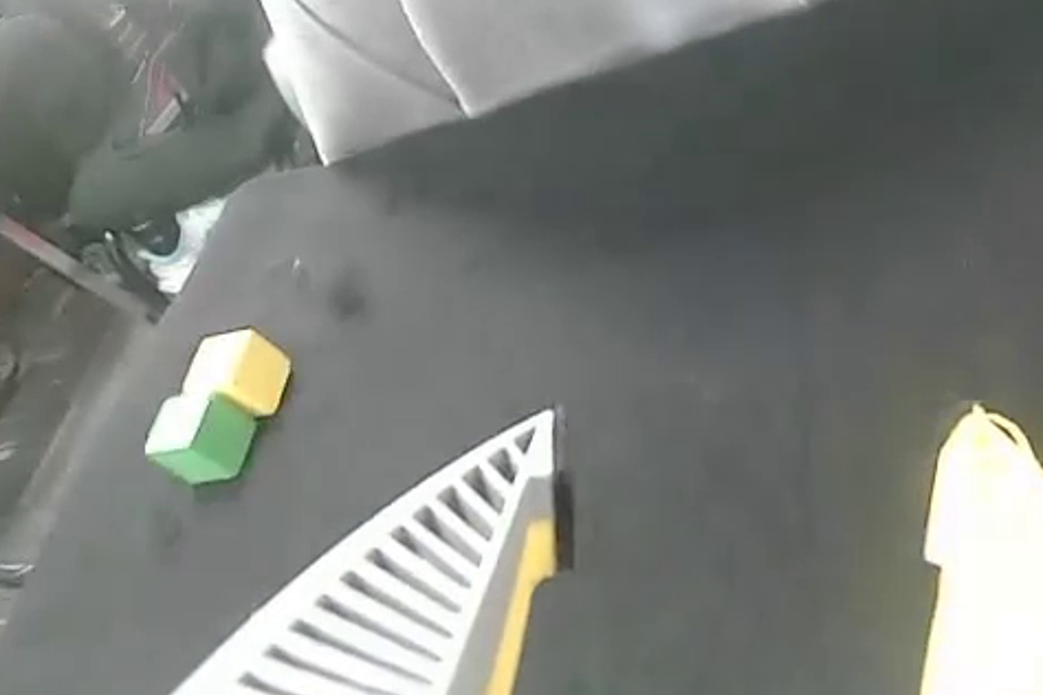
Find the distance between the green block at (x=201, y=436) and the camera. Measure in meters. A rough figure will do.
0.46 m
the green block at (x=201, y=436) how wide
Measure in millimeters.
48 mm
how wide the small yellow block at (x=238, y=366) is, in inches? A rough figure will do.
2 in
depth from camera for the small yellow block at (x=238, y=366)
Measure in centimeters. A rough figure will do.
48 cm
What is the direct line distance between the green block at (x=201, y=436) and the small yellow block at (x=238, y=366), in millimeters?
37 mm
